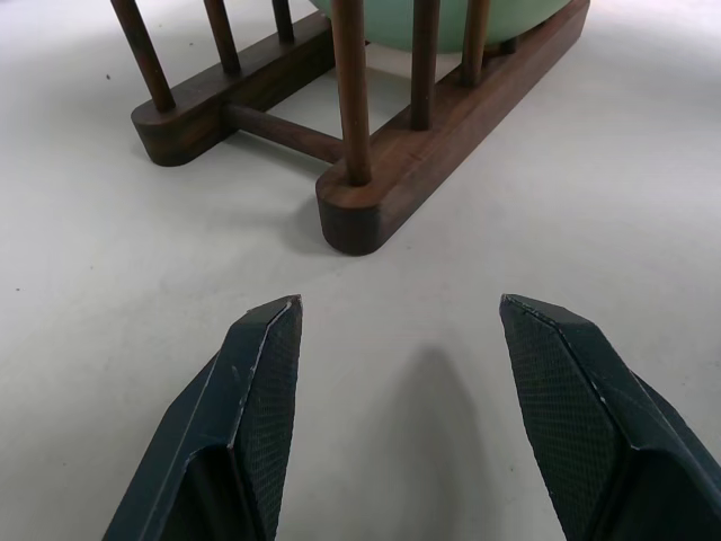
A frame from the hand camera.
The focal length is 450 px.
Input: From where this photo was taken, how far away is the rack located at column 383, row 192 in inches? Write "absent" for anything that's not in the picture.
Output: ~5.2 inches
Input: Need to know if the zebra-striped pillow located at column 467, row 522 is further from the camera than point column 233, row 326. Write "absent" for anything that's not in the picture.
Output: absent
Input: Need depth of point column 489, row 400 from the camera. [inches]
Output: ~4.2 inches
Input: Judge whether point column 237, row 360 lies more than 2 inches away from the camera.
Output: yes
